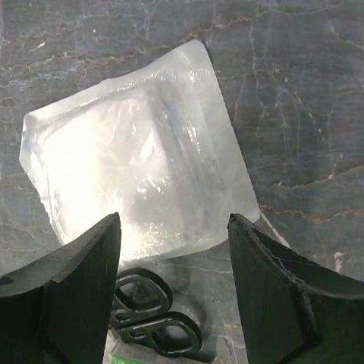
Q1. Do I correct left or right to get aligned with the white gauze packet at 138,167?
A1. left

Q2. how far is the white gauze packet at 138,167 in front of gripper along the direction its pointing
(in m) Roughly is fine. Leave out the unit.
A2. 0.02

